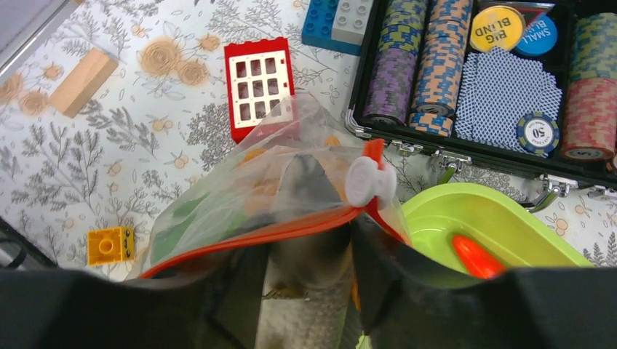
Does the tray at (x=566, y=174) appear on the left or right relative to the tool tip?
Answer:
right
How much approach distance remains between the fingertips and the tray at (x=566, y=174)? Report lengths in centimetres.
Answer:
9.8
